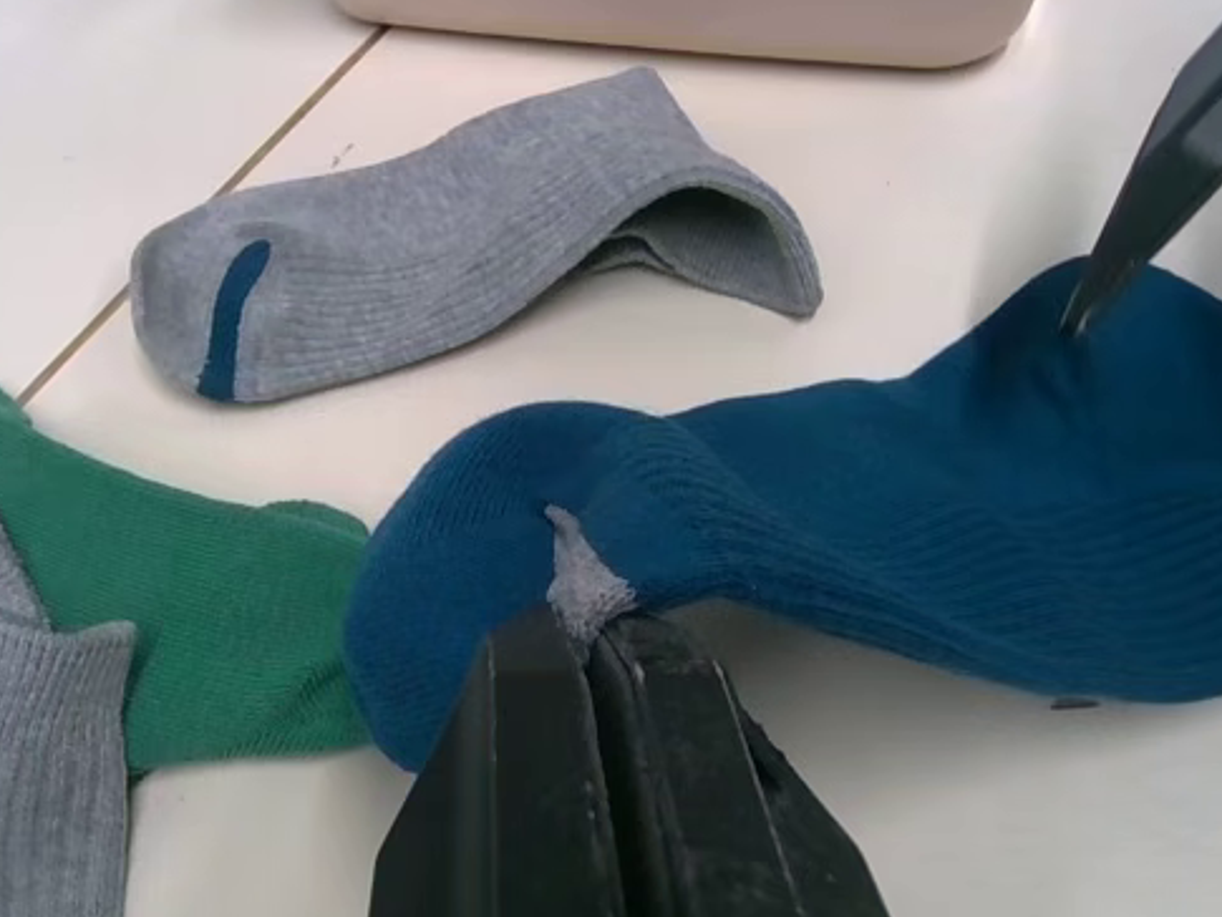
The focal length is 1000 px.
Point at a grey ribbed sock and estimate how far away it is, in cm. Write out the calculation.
Location: (288, 288)
Endpoints: (131, 284), (766, 185)
Size in pixels = sqrt((766 - 131)**2 + (284 - 185)**2) = 643 px
Actual size ~ 14.9 cm
Depth = focal length * actual size / size in pixels = 1000 * 14.9 / 643 = 23.2 cm
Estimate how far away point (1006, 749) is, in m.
0.15
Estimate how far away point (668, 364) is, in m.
0.21
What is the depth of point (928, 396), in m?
0.18
